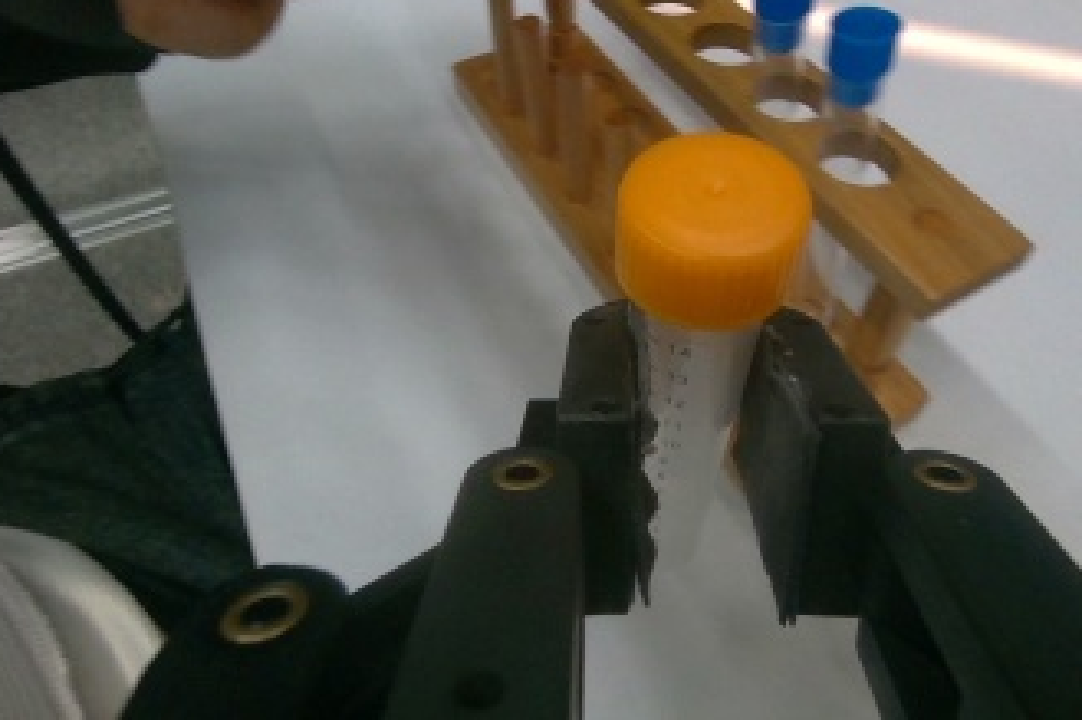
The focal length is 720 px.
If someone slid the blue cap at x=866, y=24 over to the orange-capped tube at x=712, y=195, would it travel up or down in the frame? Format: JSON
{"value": "down"}

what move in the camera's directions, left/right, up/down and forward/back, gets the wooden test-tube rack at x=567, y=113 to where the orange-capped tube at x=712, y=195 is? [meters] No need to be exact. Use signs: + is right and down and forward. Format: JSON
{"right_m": 0.03, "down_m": 0.06, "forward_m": -0.18}

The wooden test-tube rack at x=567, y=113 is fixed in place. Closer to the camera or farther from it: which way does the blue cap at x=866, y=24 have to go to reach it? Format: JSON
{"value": "farther"}

